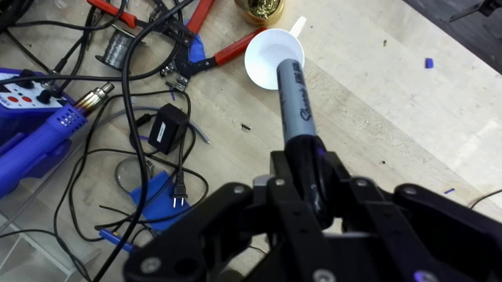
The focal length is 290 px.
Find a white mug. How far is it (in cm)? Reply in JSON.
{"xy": [261, 55], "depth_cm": 35.9}
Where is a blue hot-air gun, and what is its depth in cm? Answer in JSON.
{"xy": [39, 145], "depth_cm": 37.7}
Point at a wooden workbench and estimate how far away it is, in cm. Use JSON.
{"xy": [372, 129], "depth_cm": 41.9}
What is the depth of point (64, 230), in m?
0.520
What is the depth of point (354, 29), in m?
0.406
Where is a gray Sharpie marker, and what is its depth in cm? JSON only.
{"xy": [296, 100], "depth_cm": 18.5}
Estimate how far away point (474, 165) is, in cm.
40.5
